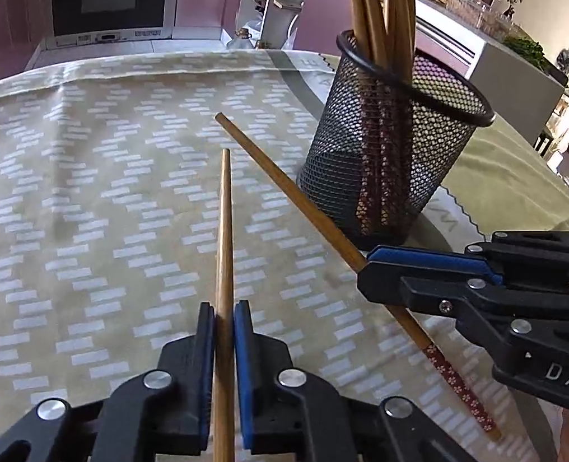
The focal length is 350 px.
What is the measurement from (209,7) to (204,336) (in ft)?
8.026

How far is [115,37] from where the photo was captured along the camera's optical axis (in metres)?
1.821

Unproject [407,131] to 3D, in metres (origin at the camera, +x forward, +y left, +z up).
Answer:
(0.140, -0.055, 0.042)

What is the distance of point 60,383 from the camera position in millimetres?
104

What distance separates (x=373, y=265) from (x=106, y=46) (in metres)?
2.342

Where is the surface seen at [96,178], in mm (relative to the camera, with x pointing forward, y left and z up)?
(173, 105, 30)

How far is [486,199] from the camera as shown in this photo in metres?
0.274

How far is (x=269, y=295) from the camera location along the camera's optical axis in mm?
158

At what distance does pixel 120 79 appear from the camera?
227 millimetres

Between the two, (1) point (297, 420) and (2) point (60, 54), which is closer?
(1) point (297, 420)

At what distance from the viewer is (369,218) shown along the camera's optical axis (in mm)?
180

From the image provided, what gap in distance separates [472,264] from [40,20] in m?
2.411

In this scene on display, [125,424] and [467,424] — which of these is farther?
[467,424]

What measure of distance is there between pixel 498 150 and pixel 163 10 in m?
2.237

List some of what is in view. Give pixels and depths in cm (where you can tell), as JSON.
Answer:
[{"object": "black mesh holder", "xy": [393, 153]}, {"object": "tablecloth", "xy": [52, 225], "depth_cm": 14.5}]

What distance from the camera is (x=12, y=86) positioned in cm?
18.6

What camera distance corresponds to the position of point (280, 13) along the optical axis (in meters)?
1.447

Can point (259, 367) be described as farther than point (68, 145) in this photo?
No
